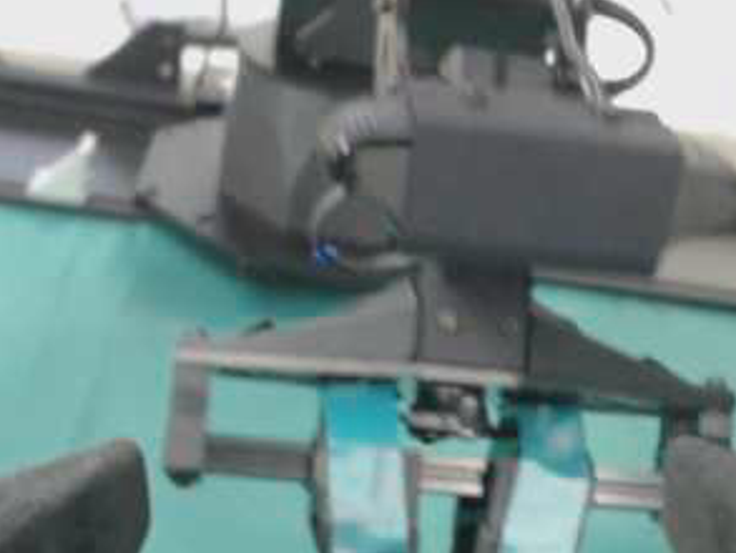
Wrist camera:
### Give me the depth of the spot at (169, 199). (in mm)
832mm

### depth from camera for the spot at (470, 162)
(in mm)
325mm

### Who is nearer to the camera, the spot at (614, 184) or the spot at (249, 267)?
The spot at (614, 184)

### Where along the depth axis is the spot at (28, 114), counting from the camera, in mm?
944mm

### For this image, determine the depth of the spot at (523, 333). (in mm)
359mm

